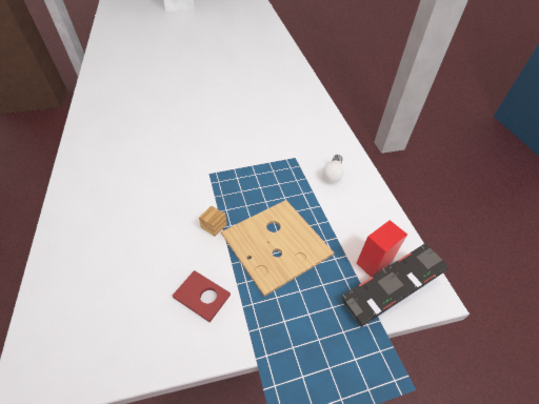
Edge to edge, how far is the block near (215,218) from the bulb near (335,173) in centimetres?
Approx. 26 cm.
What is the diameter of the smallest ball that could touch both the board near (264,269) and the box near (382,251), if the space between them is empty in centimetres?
Approx. 5 cm.
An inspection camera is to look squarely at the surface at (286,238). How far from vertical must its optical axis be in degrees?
Approx. 0°.
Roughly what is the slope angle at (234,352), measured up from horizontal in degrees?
Approx. 0°.
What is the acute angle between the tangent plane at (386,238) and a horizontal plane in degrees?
Approx. 0°.
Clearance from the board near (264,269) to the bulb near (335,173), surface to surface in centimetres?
Approx. 12 cm.
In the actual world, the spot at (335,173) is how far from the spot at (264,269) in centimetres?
Approx. 29 cm.
